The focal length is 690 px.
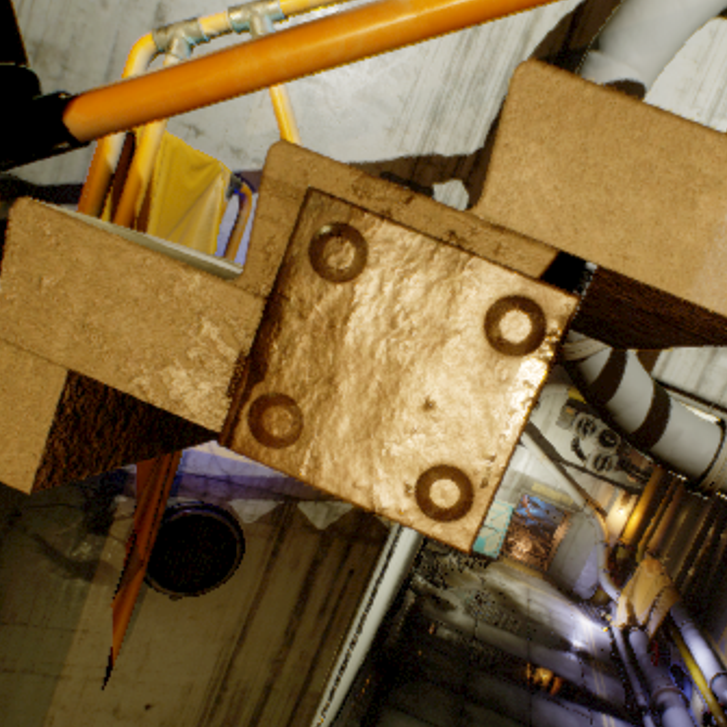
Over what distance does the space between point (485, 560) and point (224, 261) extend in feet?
74.3

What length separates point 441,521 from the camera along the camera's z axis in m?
1.07

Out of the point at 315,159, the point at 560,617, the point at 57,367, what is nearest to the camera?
the point at 315,159

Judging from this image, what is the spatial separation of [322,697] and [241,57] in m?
6.45

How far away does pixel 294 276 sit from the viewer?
112 centimetres

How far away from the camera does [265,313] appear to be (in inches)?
44.6

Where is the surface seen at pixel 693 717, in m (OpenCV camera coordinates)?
(8.34, 8.95, 15.90)

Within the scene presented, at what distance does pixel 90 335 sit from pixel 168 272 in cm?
18

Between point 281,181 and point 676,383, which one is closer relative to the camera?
point 281,181

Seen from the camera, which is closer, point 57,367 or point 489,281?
point 489,281

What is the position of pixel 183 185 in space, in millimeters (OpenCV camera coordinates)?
(-939, -924, 3980)

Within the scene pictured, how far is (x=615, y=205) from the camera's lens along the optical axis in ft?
3.43

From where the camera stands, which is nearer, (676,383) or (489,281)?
(489,281)

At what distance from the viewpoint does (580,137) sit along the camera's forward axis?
1.06m

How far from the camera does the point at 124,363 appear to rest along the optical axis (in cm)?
123

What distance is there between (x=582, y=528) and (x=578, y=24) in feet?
66.1

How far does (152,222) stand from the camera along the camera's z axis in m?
3.85

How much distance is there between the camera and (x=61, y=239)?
1251 mm

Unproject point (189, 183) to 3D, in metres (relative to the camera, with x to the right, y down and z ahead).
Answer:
(-0.92, -0.95, 4.04)

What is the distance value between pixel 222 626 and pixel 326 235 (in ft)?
18.3

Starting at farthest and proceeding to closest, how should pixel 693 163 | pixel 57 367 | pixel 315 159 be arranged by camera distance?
1. pixel 57 367
2. pixel 315 159
3. pixel 693 163

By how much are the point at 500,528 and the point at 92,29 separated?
821 inches

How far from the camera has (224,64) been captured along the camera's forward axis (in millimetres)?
1271
